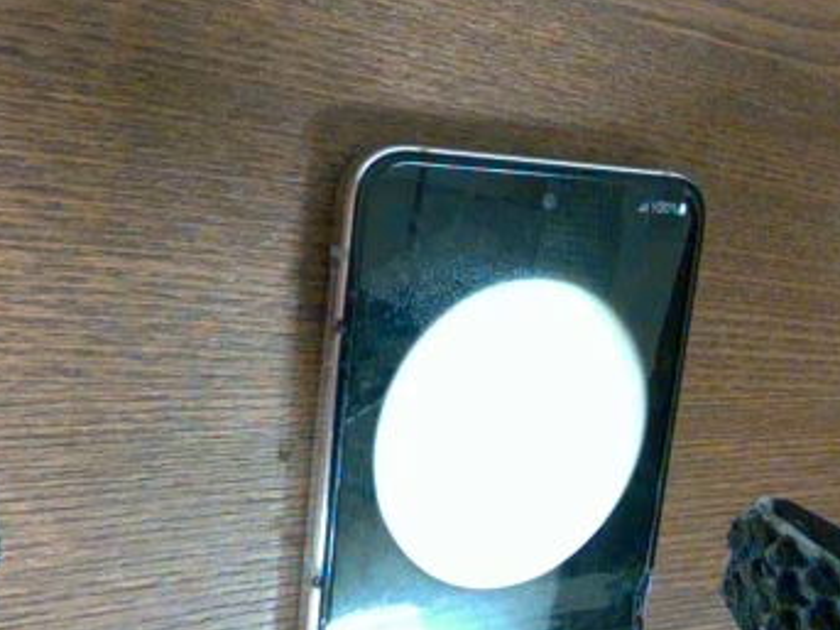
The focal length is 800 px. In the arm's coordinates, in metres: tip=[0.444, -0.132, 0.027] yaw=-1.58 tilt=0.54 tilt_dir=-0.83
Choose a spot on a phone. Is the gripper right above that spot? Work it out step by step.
Phone: at (515, 261)
Going straight down, the gripper lands at: (281, 441)
Gap right in the picture ≈ 0.037 m
Gap up in the picture ≈ 0.029 m
Picture right, in the arm's axes = (cos(yaw), sin(yaw)) = (cos(-1.58), sin(-1.58)) = (-0.009, -1.000)
Picture up, in the arm's axes = (-sin(yaw), cos(yaw)) = (1.000, -0.009)
Move = gap right × picture right + gap up × picture up = 0.037 × (-0.009, -1.000) + 0.029 × (1.000, -0.009) = (0.029, -0.037) m
Target = tip + move = (0.444, -0.132) + (0.029, -0.037) = (0.473, -0.169) m
Length of the move = √(0.029² + (-0.037)²) = 0.047 m
Lined up (within 0.02 m)? 0.047 ≥ 0.02, so no
